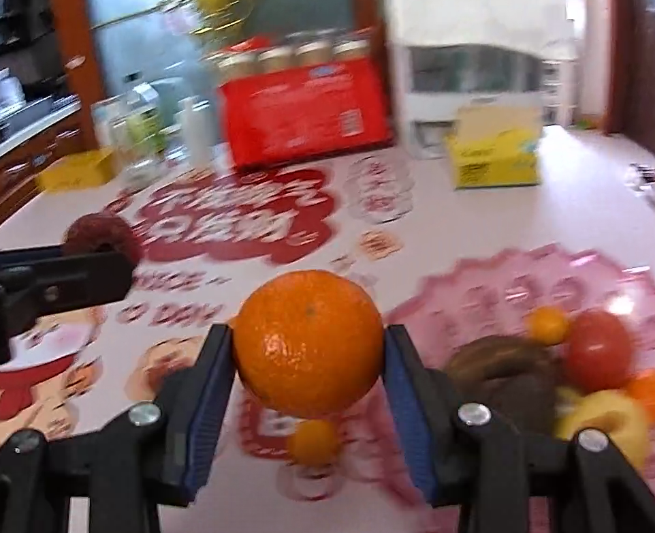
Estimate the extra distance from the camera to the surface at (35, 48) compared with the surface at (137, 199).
about 113.4 cm
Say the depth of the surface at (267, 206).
about 58.6 cm
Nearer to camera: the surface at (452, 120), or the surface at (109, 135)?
the surface at (452, 120)
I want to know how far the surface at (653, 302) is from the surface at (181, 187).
about 68.9 cm
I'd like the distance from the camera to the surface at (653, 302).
about 26.3 cm
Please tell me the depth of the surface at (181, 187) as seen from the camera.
about 68.2 cm
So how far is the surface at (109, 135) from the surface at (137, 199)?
about 28.1 cm
